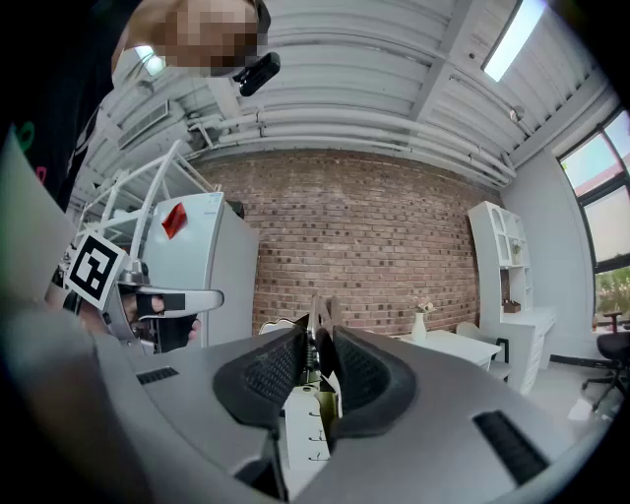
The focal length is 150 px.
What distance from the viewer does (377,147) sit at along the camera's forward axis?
4.762 feet

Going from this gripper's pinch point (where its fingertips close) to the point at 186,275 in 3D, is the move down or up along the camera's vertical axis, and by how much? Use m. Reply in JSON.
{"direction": "down", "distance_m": 0.051}

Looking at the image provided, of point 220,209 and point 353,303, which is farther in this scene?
point 353,303

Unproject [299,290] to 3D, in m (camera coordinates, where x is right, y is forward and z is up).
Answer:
(-0.141, 1.152, -0.307)

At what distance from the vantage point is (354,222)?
1.276 metres

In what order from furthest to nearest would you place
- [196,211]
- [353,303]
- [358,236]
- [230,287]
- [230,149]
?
[230,149]
[358,236]
[353,303]
[230,287]
[196,211]

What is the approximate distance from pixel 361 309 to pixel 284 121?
188.6 cm

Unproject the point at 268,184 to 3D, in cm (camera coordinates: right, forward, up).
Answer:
(-49.8, 138.5, 68.3)

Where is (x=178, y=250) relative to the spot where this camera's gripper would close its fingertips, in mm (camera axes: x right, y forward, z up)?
(-661, 455, 61)

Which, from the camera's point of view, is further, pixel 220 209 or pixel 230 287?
pixel 230 287

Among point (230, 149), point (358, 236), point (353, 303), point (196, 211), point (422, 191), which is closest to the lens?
point (196, 211)

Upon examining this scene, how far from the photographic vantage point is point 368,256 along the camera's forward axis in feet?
3.955

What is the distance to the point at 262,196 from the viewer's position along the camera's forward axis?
135.5 cm

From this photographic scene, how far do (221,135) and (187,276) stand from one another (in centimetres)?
164.8

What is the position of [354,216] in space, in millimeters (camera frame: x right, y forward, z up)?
(334, 1290, 324)

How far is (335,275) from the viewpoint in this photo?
46.28 inches

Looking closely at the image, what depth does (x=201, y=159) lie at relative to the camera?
153.2cm

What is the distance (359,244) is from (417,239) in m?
0.581

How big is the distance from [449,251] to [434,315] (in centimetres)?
64.7

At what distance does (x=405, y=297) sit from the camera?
1.121 meters

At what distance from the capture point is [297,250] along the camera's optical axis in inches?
48.25

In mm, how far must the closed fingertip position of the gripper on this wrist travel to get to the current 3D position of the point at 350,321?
1131

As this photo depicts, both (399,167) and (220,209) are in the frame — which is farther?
(399,167)

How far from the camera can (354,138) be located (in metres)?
1.306

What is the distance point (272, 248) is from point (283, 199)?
48.5 cm

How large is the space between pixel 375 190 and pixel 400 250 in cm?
63.1

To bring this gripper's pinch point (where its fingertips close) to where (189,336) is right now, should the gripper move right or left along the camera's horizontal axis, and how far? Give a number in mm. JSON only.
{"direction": "left", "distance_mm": 176}
